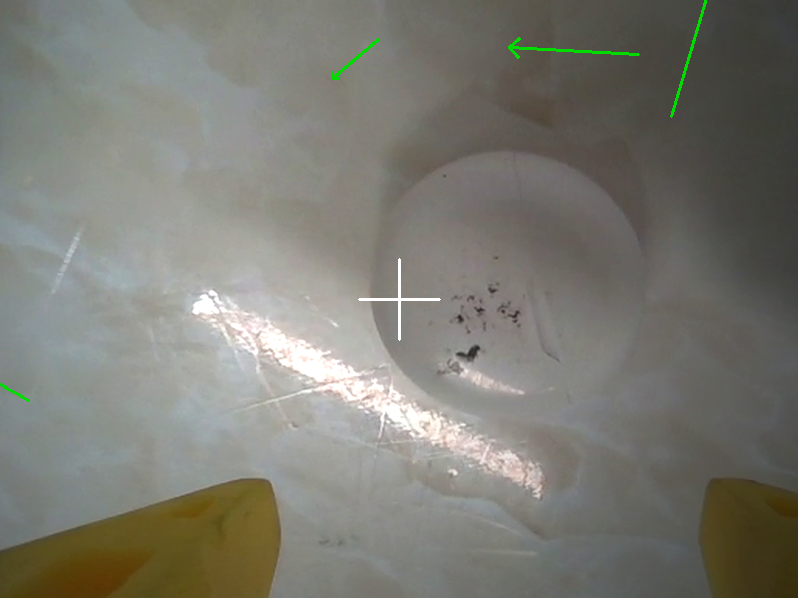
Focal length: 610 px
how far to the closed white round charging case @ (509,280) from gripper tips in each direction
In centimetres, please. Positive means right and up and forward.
[0.3, 2.8, 2.3]

